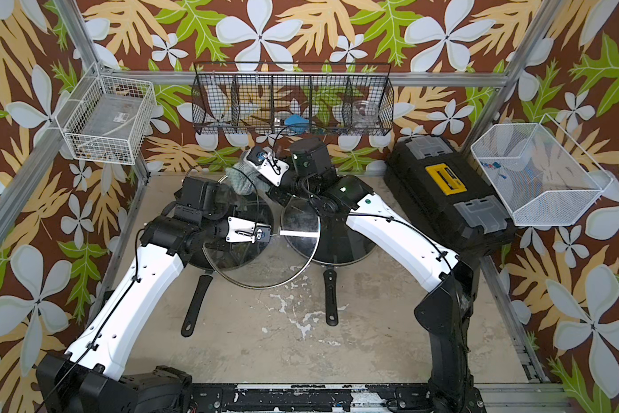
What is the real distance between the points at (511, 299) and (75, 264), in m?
1.240
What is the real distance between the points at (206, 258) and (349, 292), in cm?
42.1
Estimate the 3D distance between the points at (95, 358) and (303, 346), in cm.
55.8
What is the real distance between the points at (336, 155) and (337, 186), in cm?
64.5
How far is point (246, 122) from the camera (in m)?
1.109
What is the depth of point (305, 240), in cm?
76.5
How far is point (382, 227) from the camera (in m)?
0.538
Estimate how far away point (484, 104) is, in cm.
104.1
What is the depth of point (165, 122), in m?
1.096
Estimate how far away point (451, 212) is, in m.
0.908
